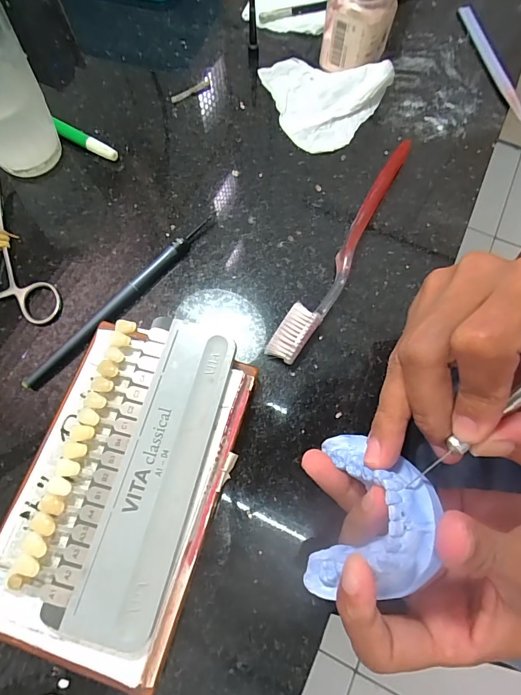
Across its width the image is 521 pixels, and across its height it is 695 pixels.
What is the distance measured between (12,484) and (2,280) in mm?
128

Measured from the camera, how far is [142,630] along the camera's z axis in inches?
6.29

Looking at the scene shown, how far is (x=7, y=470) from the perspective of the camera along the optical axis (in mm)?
205

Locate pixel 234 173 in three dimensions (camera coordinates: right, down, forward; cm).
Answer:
(-1.9, -12.7, 27.4)

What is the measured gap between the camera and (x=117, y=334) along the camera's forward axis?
0.664 feet

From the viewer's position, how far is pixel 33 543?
16.7 centimetres

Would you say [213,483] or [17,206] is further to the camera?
[17,206]

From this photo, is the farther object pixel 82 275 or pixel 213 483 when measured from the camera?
pixel 82 275

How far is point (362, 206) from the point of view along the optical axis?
0.819ft

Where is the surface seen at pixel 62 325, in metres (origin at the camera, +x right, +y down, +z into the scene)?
(-0.124, -0.014, 0.235)

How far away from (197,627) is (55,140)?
315 millimetres

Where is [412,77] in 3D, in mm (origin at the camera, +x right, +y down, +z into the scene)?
(124, -220, 306)

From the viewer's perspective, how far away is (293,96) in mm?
296

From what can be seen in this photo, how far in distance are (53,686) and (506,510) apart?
23.2 cm

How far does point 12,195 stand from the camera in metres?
0.269

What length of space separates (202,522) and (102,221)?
20.5cm

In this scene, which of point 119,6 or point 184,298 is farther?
point 119,6

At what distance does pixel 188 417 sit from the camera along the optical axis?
0.621 ft

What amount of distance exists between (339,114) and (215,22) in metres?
0.151

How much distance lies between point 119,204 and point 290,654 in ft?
0.930

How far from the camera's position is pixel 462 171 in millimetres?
275

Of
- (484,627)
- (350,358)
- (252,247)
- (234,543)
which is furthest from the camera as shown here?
(252,247)

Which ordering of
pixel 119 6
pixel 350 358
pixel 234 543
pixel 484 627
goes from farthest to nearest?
1. pixel 119 6
2. pixel 350 358
3. pixel 234 543
4. pixel 484 627
